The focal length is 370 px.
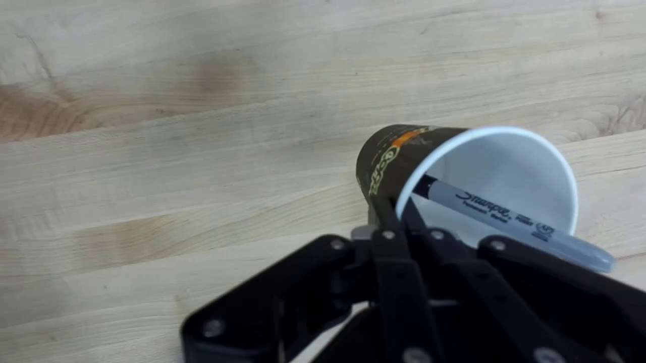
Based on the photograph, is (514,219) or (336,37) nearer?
(514,219)

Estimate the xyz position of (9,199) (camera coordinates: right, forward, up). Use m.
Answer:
(-0.267, 0.314, -0.014)

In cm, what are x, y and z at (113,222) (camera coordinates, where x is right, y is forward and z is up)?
(-18.8, 33.0, -3.5)

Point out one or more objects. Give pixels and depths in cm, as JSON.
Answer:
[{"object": "grey marker", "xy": [494, 214], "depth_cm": 17.8}]

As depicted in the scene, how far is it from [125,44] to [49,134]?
0.321 ft

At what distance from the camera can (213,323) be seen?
86 mm

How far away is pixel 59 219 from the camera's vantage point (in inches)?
12.76

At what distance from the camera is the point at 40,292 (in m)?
0.35

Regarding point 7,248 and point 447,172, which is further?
point 7,248

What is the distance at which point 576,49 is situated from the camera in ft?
1.04

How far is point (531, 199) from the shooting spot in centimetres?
18.5

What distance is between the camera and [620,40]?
31.8 centimetres

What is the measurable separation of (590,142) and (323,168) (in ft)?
0.83

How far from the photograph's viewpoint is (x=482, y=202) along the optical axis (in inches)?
7.27

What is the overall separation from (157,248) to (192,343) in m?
0.29

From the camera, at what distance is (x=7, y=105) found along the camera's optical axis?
0.942ft

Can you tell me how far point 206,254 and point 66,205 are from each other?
0.12 meters

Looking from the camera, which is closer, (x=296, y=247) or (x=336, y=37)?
(x=336, y=37)
